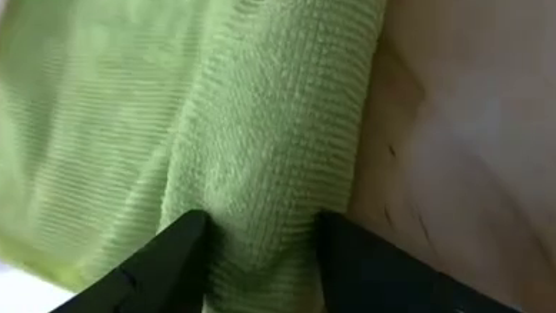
### Length of the straight line joining the thick ridge @ (296, 79) and the spot at pixel (295, 129)? I need it in centimetres.
1.2 cm

### Has the thick ridge @ (296, 79) got more than 20 cm of space between it and the camera?
[A] Yes
[B] No
B

### What depth would a depth sensor at the camera report for the spot at pixel (310, 13)?
[A] 5.1 cm
[B] 11.0 cm
B

### Checking: how far is the spot at pixel (236, 252) from the spot at pixel (475, 36)?
[A] 12.4 cm
[B] 7.6 cm
B

### The spot at pixel (107, 80) — depth?
[A] 12.2 cm
[B] 17.1 cm
B

### Could you tell me how far apart the spot at pixel (406, 22) and the spot at pixel (310, 13) really are? I need it in centimetres.
2.9 cm

### Find the depth of the spot at pixel (475, 36).
[A] 11.5 cm
[B] 6.8 cm
A

### What's the camera's distance to the spot at pixel (356, 57)?
[A] 6.4 cm
[B] 11.3 cm
B

